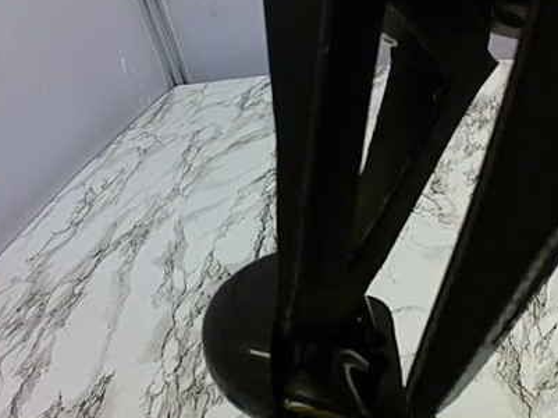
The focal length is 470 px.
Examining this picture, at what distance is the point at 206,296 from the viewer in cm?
40.9

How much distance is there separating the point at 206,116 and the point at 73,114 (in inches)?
8.98

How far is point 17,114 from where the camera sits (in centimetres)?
62.2

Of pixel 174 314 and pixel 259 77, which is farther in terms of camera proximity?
pixel 259 77

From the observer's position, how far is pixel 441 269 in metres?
0.350

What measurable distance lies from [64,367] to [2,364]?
0.092 meters

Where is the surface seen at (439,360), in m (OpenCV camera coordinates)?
(0.021, 0.021, 0.060)

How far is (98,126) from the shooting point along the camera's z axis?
766 millimetres

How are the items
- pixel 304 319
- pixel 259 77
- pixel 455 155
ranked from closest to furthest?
pixel 304 319
pixel 455 155
pixel 259 77

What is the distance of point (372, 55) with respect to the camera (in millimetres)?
64

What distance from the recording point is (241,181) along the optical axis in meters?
0.536

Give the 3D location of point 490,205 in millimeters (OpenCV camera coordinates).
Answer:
(24, 0, 49)

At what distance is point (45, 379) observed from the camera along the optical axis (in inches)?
14.98

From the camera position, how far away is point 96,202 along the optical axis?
0.605m

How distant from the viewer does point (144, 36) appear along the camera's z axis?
840 mm

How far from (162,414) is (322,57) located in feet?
1.080

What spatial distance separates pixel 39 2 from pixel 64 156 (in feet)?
0.814

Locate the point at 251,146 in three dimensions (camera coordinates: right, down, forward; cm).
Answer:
(-3.6, -7.8, 59.6)

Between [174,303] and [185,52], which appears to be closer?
[174,303]

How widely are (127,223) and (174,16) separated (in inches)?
19.49

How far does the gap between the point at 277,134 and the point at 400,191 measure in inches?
1.31

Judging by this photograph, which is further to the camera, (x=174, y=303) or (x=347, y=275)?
(x=174, y=303)

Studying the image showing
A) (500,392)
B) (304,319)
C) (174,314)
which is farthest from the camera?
(174,314)
